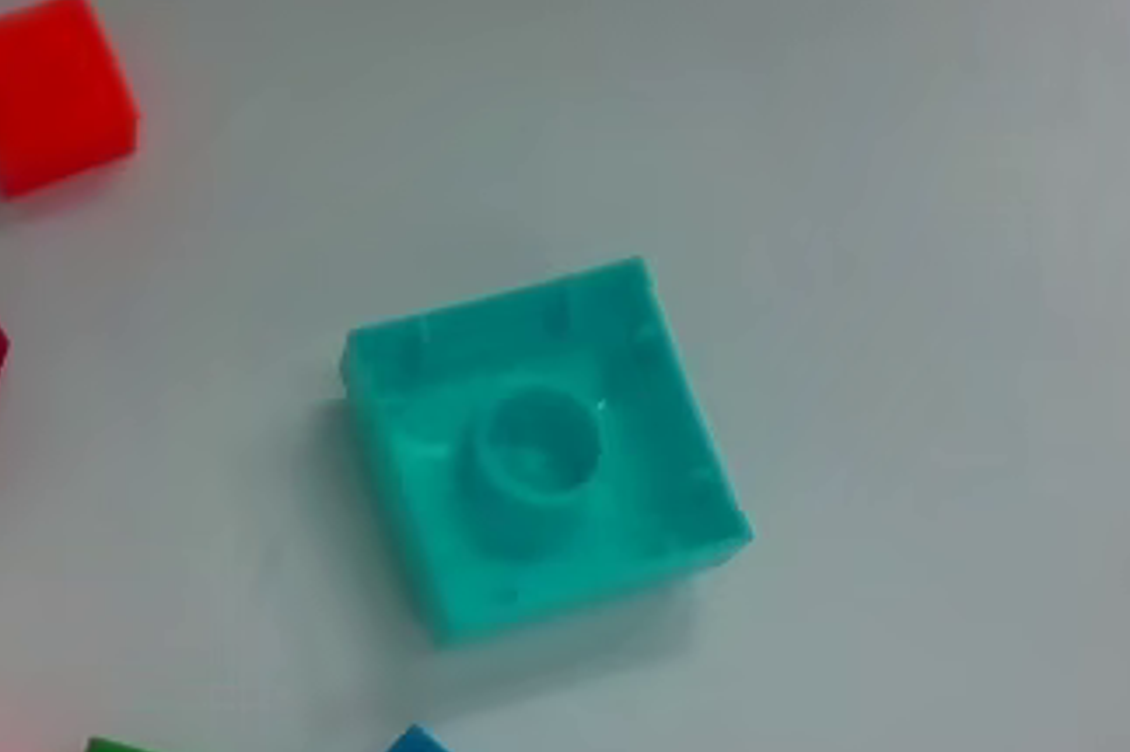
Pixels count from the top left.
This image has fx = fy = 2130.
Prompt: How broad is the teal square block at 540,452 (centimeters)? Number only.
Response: 3.3

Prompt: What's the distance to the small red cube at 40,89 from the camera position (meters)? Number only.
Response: 0.220

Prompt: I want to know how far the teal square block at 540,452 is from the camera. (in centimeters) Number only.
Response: 21.3

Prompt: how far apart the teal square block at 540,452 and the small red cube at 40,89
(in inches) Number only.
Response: 2.5

